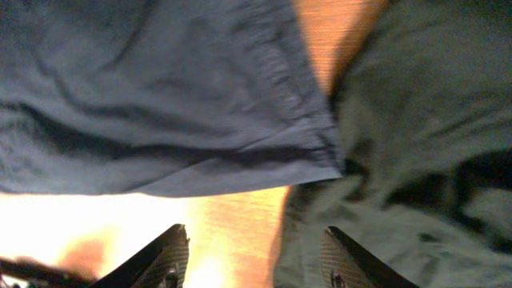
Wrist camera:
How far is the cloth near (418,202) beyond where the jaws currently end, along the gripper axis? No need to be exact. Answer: 10 centimeters in the pointing direction.
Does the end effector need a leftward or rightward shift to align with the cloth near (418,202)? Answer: The cloth near (418,202)? right.
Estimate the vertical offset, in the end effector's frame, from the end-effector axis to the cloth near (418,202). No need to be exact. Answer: You'd move 6 centimeters down.
